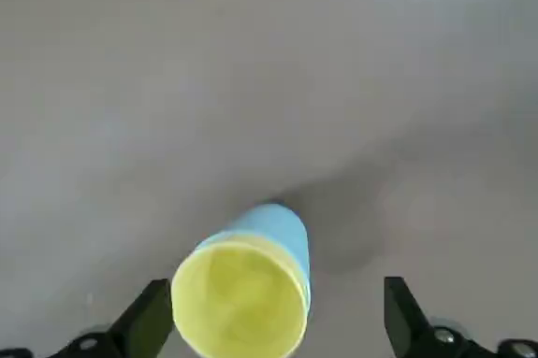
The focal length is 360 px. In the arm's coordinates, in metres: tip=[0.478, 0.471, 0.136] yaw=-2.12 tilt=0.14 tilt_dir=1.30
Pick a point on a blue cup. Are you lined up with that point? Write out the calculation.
Blue cup: pixel (282, 224)
Going straight down, the gripper lands at: (313, 196)
Offset right in the image ≈ -0.016 m
Offset up in the image ≈ -0.005 m
Image right, in the arm's axes = (cos(yaw), sin(yaw)) = (cos(-2.12), sin(-2.12)) = (-0.522, -0.853)
Image up, in the arm's axes = (-sin(yaw), cos(yaw)) = (0.853, -0.522)
Move = offset right × image right + offset up × image up = -0.016 × (-0.522, -0.853) + (-0.005) × (0.853, -0.522) = (0.004, 0.016) m
New position = tip + move = (0.478, 0.471) + (0.004, 0.016) = (0.482, 0.487) m
Length of the move = √(0.004² + 0.016²) = 0.016 m
Lined up (within 0.02 m)? 0.016 < 0.02, so yes
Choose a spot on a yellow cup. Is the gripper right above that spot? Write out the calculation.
Yellow cup: pixel (241, 305)
Going straight down, the gripper lands at: (313, 196)
Offset right in the image ≈ -0.034 m
Offset up in the image ≈ -0.043 m
Image right, in the arm's axes = (cos(yaw), sin(yaw)) = (cos(-2.12), sin(-2.12)) = (-0.522, -0.853)
Image up, in the arm's axes = (-sin(yaw), cos(yaw)) = (0.853, -0.522)
Move = offset right × image right + offset up × image up = -0.034 × (-0.522, -0.853) + (-0.043) × (0.853, -0.522) = (-0.019, 0.051) m
New position = tip + move = (0.478, 0.471) + (-0.019, 0.051) = (0.459, 0.522) m
Length of the move = √((-0.019)² + 0.051²) = 0.054 m
Lined up (within 0.02 m)? 0.054 ≥ 0.02, so no
